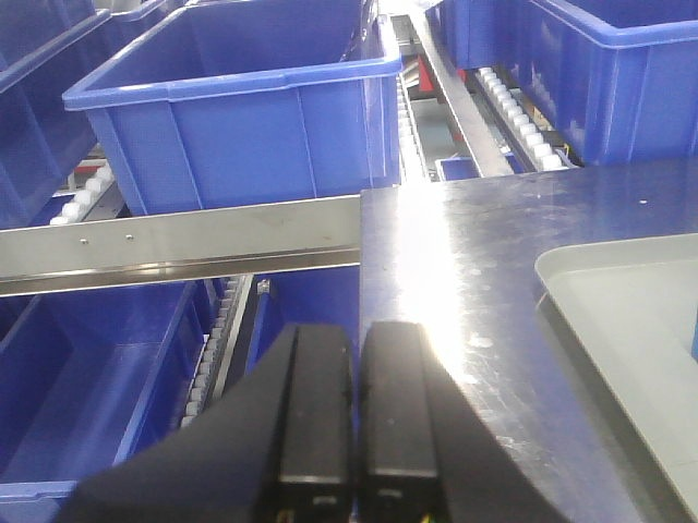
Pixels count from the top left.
Q: How far back from the lens is the open blue bin at pixel 88,402? No need to be exact.
A: roughly 112 cm
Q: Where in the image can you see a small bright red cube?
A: I can't tell, because I don't see any small bright red cube.
